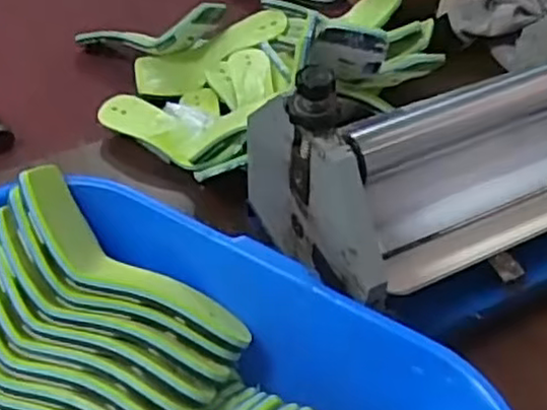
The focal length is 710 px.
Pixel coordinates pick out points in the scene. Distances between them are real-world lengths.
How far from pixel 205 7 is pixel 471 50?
0.386 metres

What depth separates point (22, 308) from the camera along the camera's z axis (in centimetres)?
55.1

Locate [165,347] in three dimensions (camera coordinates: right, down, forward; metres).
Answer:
(-0.083, 0.110, 0.553)

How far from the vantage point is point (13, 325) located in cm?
55.0

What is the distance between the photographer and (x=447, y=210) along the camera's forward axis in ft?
2.210

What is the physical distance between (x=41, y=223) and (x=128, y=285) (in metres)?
0.081

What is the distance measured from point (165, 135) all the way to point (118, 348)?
1.270 feet

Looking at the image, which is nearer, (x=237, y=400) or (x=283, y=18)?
(x=237, y=400)

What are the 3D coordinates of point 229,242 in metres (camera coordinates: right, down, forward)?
(-0.036, 0.031, 0.592)

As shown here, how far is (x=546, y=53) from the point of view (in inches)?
30.12

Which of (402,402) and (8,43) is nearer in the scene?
(402,402)

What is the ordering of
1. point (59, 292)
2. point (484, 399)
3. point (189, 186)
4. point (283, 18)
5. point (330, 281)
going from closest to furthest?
point (484, 399) → point (59, 292) → point (330, 281) → point (189, 186) → point (283, 18)

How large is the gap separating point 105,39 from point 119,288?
0.550m

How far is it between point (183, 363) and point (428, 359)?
0.186 m

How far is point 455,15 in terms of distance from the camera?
100.5 cm

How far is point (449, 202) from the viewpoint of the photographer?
677 millimetres

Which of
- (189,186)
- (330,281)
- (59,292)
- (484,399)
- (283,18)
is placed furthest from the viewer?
(283,18)

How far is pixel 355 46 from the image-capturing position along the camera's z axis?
0.759m

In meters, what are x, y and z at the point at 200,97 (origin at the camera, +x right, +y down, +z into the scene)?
(-0.096, -0.142, 0.944)

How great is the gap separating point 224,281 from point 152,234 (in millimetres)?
81

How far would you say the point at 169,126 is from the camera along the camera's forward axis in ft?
2.892

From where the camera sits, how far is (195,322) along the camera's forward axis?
0.562 metres
